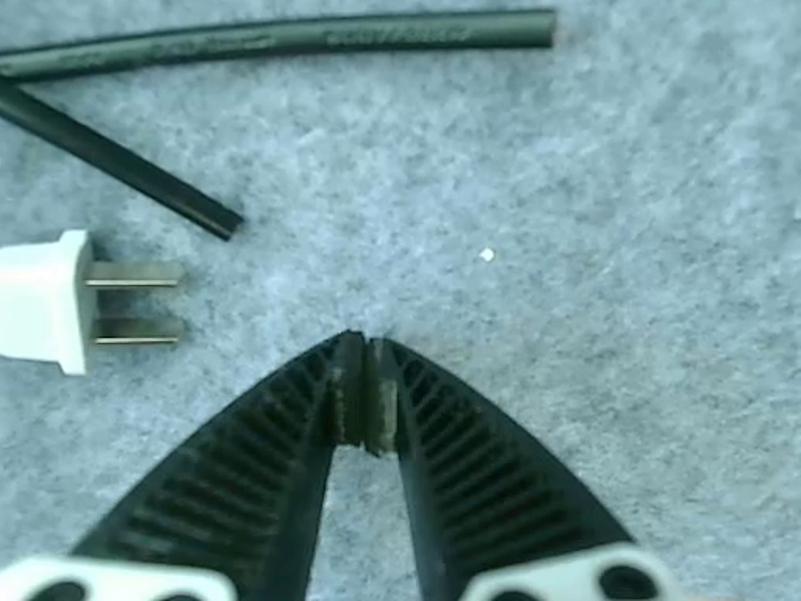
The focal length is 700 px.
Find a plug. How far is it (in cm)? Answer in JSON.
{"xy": [21, 301], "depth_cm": 11.3}
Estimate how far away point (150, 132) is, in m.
0.113
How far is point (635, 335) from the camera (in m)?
0.129
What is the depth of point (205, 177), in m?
0.116
